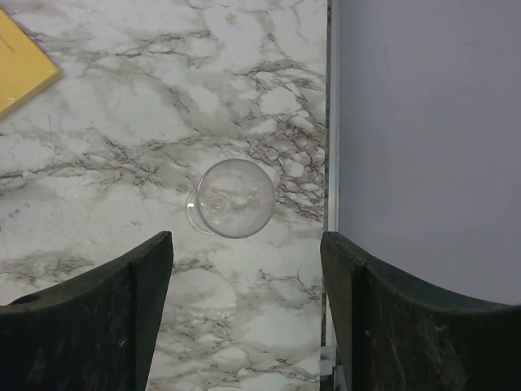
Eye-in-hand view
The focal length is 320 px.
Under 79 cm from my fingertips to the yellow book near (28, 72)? Yes
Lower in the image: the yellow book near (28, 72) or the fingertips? The fingertips
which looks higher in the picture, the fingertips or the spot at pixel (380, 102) The spot at pixel (380, 102)
